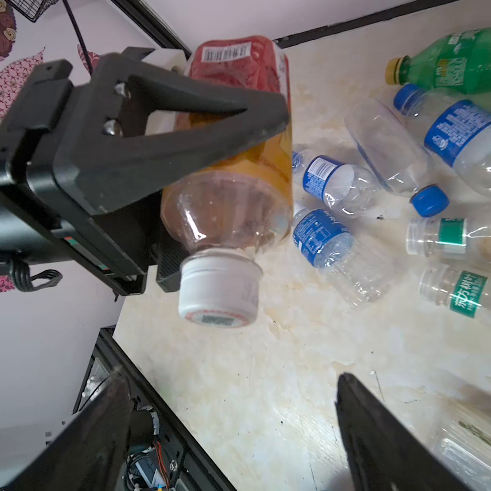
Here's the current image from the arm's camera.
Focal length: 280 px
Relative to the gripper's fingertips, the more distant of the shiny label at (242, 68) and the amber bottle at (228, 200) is the shiny label.
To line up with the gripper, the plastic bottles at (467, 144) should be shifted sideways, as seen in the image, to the left.
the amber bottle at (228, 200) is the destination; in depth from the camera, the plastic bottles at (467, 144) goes closer
